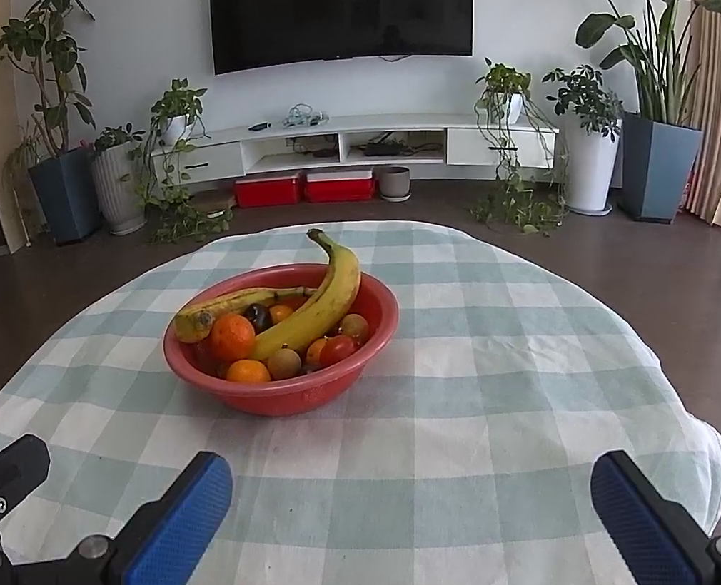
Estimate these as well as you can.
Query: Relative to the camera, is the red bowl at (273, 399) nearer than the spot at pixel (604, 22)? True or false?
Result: True
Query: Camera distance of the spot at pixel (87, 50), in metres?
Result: I'd estimate 1.953 m.
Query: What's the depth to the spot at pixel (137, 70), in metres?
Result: The spot at pixel (137, 70) sits about 2.031 m away.
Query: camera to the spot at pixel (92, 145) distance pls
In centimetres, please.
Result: 203.2 cm.
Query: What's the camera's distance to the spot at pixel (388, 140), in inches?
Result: Around 86.3 in.
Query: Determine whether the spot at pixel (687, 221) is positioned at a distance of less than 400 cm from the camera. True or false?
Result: True
